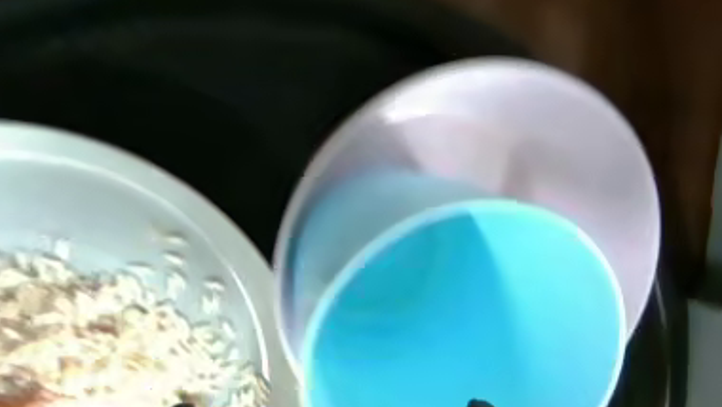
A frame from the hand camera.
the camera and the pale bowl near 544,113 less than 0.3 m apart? Yes
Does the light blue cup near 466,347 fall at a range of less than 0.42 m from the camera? Yes
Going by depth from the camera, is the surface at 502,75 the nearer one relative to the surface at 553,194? Yes
